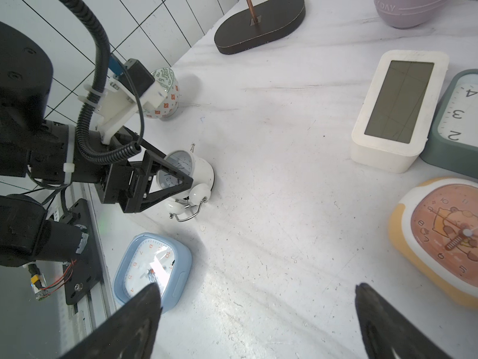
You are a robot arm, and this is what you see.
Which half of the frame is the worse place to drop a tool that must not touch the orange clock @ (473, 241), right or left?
right
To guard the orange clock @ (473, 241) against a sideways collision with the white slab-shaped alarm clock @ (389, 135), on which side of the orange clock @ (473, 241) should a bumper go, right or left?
left
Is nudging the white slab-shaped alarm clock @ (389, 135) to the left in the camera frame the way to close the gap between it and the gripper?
yes
